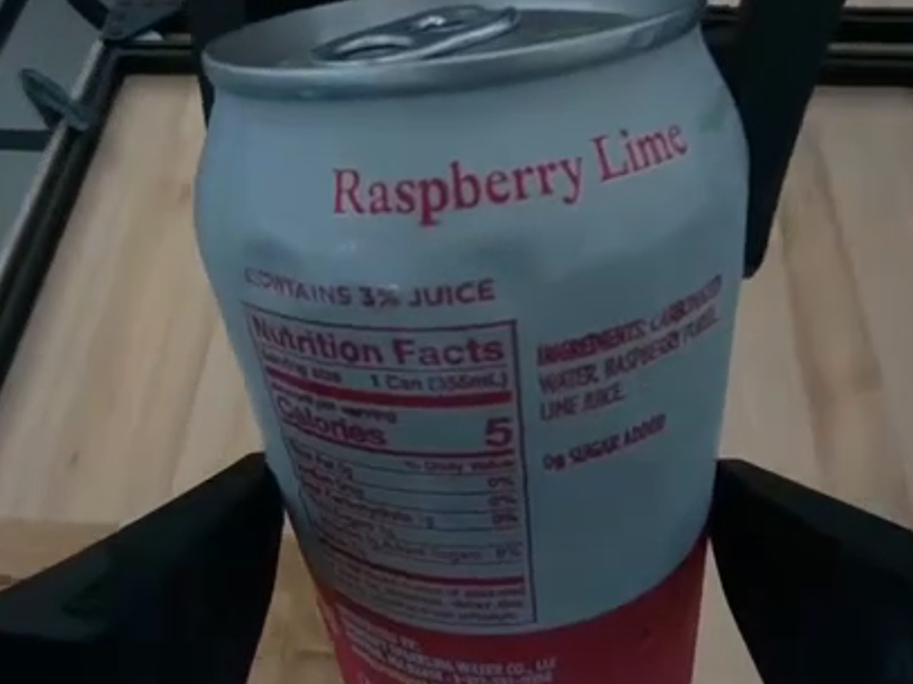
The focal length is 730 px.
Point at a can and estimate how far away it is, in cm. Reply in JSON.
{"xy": [487, 344], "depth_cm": 6.4}
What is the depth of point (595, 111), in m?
0.062
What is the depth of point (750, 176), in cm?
8.3
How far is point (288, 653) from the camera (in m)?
0.384
